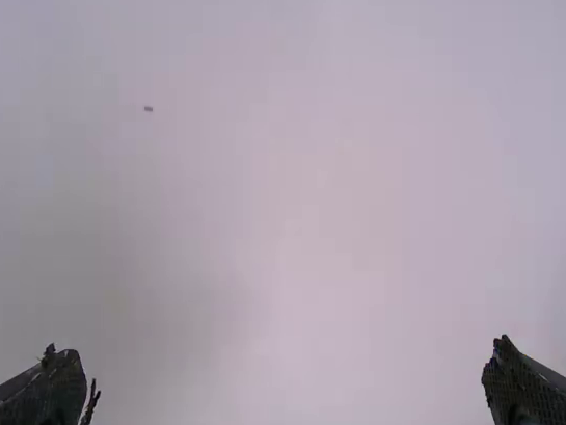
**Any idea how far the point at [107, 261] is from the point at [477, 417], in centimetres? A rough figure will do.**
23 centimetres

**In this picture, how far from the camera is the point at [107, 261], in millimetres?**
182 millimetres

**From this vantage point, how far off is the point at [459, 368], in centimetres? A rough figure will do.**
24 centimetres

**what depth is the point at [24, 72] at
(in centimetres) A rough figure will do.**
18 centimetres

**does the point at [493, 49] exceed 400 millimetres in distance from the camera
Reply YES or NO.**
NO

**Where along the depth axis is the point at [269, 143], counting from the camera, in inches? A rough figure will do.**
8 inches

